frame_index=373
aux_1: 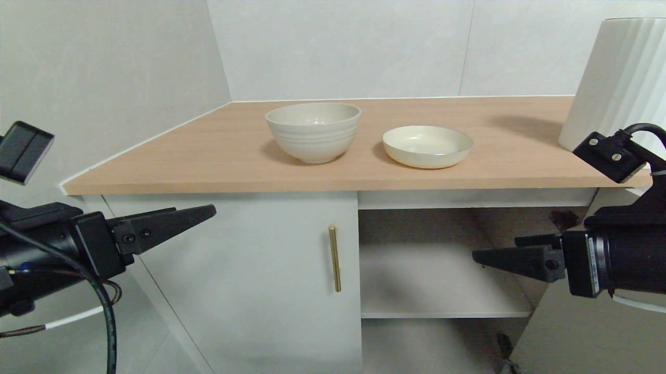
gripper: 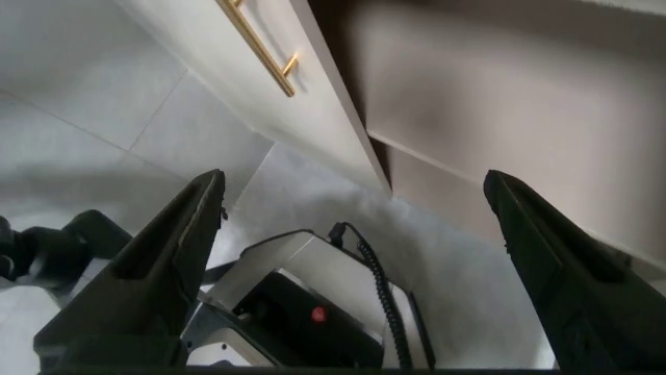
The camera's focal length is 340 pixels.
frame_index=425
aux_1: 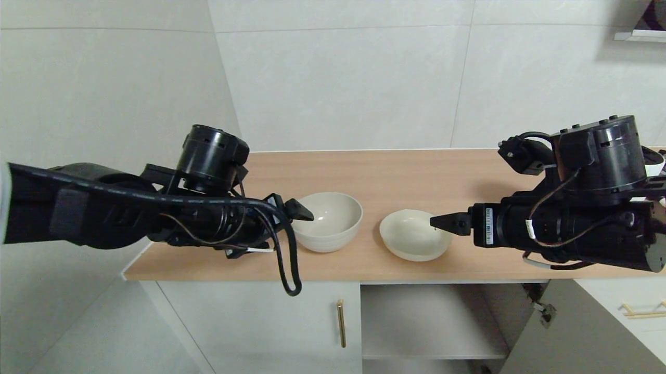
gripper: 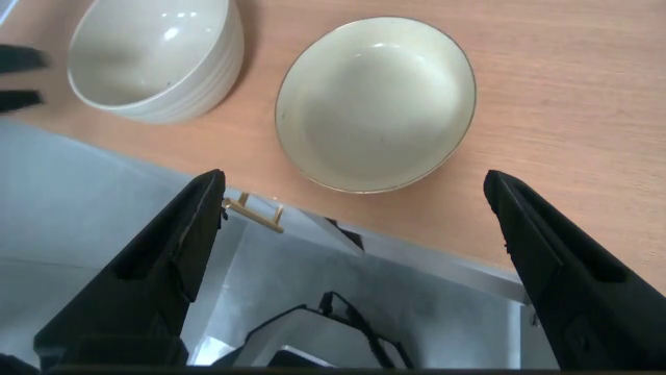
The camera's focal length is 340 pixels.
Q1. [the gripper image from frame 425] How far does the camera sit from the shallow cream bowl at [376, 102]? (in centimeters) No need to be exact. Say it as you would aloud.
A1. Twenty-seven centimetres.

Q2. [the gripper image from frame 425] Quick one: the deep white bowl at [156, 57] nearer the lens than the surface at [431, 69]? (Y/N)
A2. N.

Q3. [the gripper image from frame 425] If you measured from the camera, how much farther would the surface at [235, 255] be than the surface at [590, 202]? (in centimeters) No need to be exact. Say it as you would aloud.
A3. Eighty-six centimetres.

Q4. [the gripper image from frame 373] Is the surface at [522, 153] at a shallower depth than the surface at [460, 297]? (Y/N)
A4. Y.

